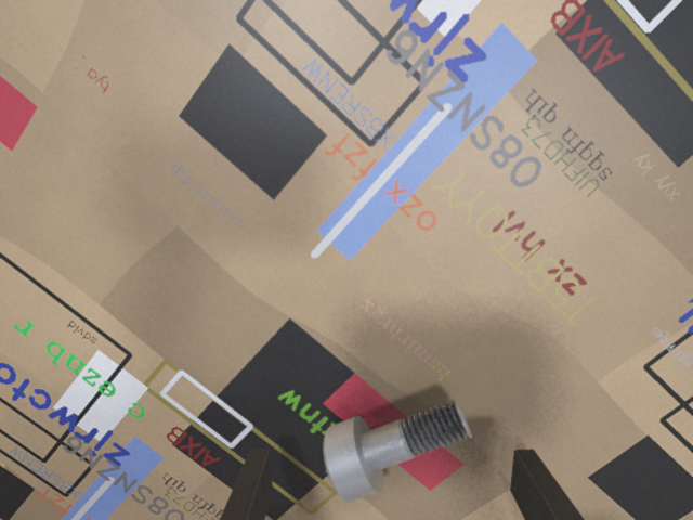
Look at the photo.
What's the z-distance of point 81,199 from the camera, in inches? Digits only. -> 4.5
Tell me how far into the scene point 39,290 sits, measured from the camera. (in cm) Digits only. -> 12.2
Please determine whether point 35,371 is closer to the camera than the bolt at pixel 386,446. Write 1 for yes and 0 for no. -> 0
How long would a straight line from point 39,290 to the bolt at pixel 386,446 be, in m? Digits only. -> 0.127
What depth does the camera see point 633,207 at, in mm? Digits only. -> 103
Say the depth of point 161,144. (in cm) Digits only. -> 10.7
